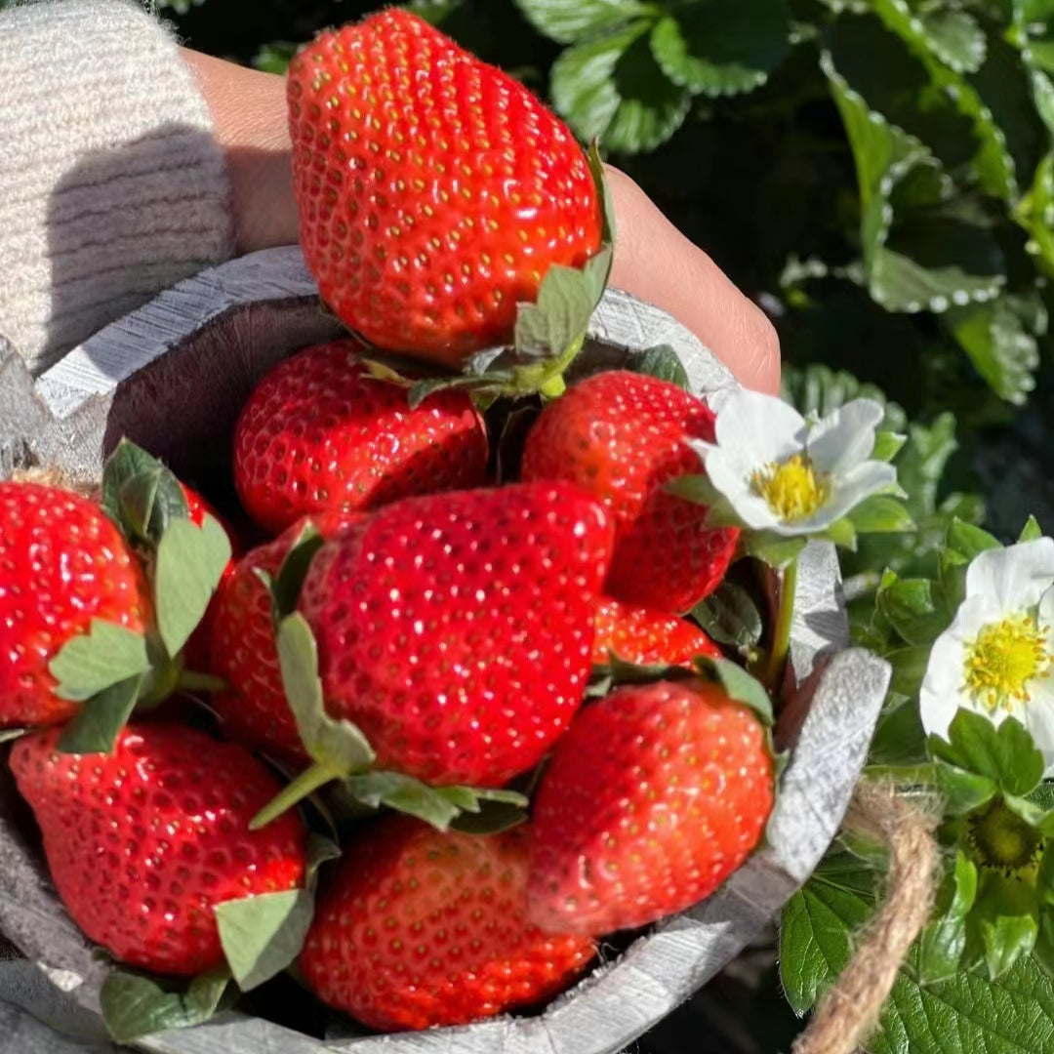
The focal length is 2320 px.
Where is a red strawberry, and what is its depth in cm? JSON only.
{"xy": [430, 187], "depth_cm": 30.6}
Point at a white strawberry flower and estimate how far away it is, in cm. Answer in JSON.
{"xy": [792, 461], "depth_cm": 31.4}
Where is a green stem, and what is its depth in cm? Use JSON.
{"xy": [782, 627], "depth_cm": 31.4}
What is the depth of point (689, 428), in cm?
31.3
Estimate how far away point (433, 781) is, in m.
0.29
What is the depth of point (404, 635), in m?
0.28
